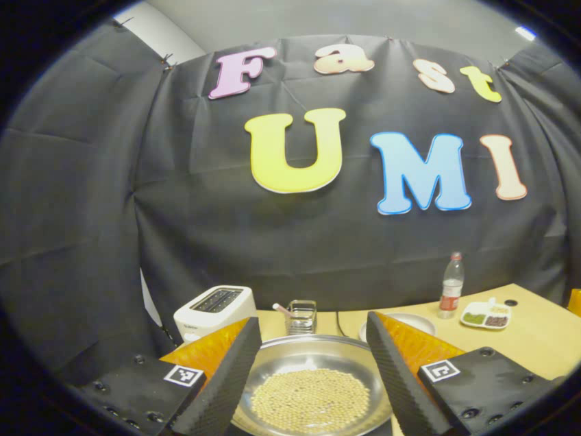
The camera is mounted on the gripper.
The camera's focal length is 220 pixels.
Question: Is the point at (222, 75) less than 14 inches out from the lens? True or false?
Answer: false

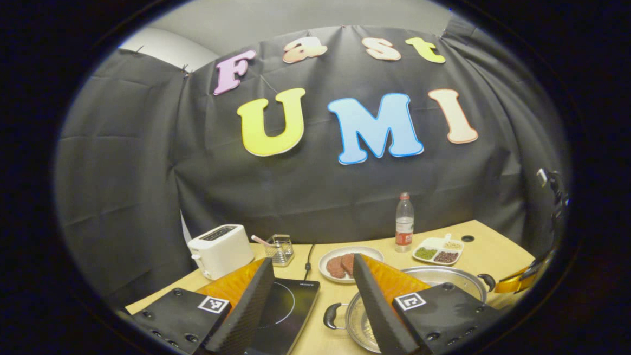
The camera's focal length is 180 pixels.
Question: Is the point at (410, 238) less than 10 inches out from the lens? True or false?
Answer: false

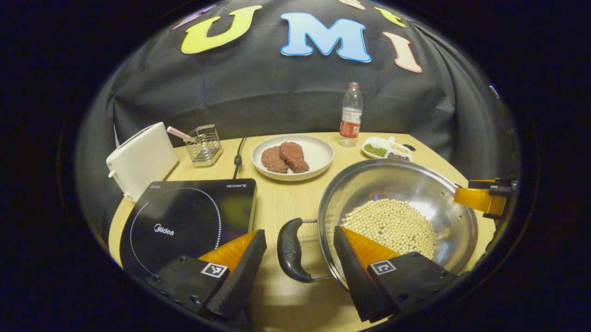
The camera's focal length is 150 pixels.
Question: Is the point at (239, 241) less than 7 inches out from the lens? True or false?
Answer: true

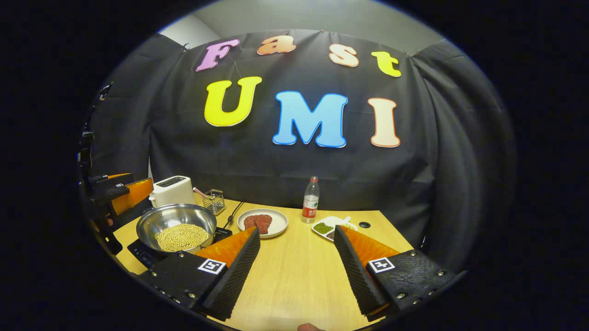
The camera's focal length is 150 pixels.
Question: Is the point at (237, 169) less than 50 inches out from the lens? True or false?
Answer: true

